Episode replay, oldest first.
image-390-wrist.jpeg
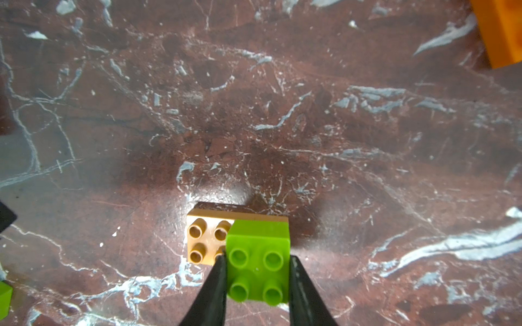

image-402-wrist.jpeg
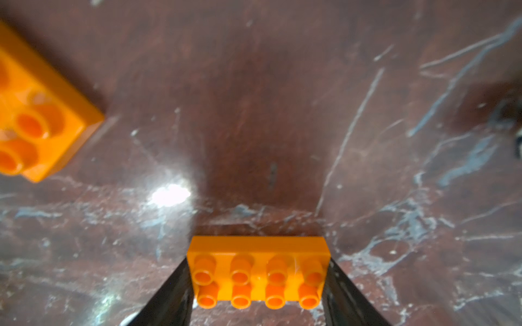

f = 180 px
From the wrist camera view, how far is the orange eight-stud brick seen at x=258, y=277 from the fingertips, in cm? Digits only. 1.1
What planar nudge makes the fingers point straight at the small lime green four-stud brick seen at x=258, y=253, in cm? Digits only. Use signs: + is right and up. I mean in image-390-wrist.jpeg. [0.0, 1.1]
